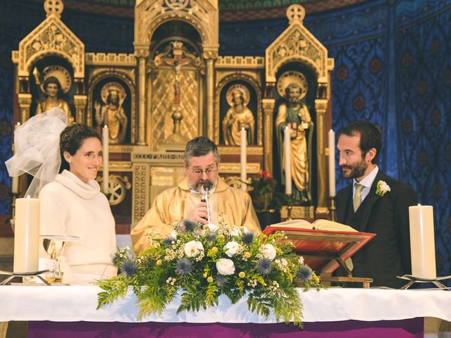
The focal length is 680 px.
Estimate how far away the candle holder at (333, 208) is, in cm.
571.1
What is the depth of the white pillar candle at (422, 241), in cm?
275.0
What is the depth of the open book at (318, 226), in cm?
282.6
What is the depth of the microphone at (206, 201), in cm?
371.5
